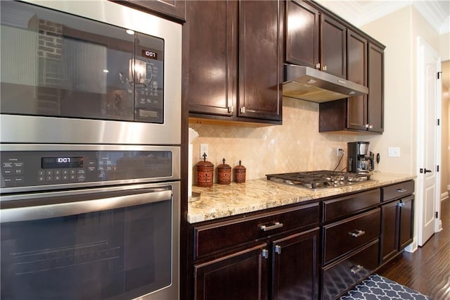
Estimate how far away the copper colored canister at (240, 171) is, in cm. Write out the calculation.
Opposite edges: (240, 160), (238, 183)
Actual size: about 19.8 cm
Apparent size = sqrt((240 - 238)^2 + (183 - 160)^2) = 23 px
Focal length: about 220 px
Depth = focal length * actual size / apparent size = 220 * 19.8 / 23 = 189.4 cm
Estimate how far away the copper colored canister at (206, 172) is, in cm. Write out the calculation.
Opposite edges: (204, 152), (204, 187)
Actual size: about 25.1 cm
Apparent size = 187 - 152 = 35 px
Depth = focal length * actual size / apparent size = 220 * 25.1 / 35 = 157.8 cm
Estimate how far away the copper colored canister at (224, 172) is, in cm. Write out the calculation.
Opposite edges: (224, 157), (224, 184)
Actual size: about 21.3 cm
Apparent size = 184 - 157 = 27 px
Depth = focal length * actual size / apparent size = 220 * 21.3 / 27 = 173.6 cm
